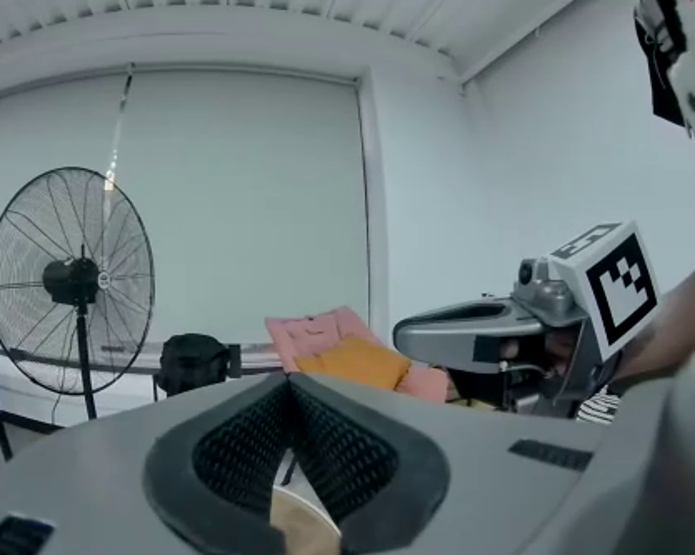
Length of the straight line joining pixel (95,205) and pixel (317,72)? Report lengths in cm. The estimated distance from pixel (317,72) to pixel (95,205) is 175 centimeters.
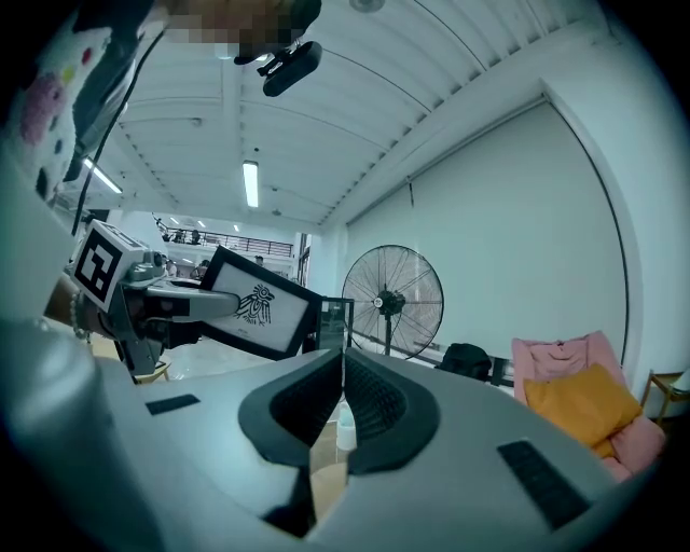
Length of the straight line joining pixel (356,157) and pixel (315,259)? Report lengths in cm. The estimated distance from pixel (315,259) to pixel (356,157) is 272 centimeters.
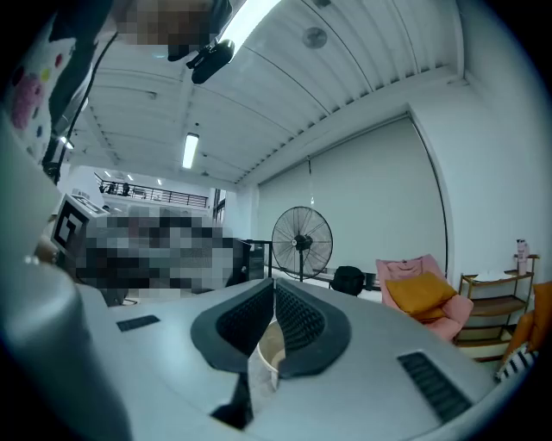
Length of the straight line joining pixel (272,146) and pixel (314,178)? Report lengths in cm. The estimated distance from pixel (314,178) to pixel (272,146) is 110 centimeters.
